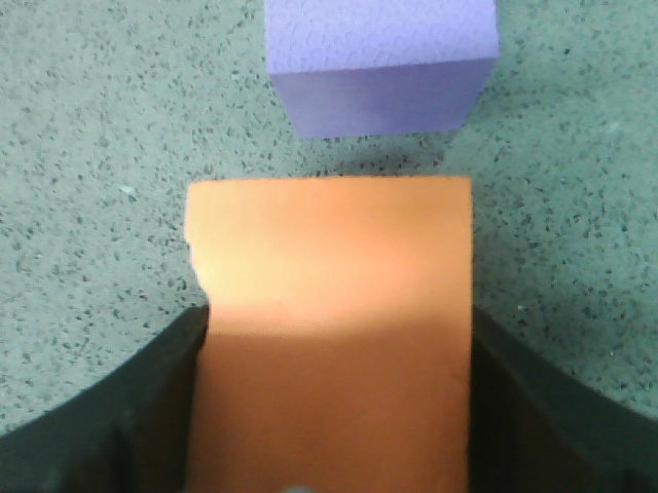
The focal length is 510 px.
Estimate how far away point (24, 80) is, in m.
0.206
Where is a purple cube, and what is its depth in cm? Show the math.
Location: (360, 67)
Opposite edges: (267, 69), (490, 69)
Size in pixels = 490 - 267 = 223 px
True size ≈ 5.8 cm
Distance from the camera = focal length * true size / size in pixels = 510 * 5.8 / 223 = 13.3 cm
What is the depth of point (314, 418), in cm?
8.8
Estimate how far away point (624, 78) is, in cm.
18.2
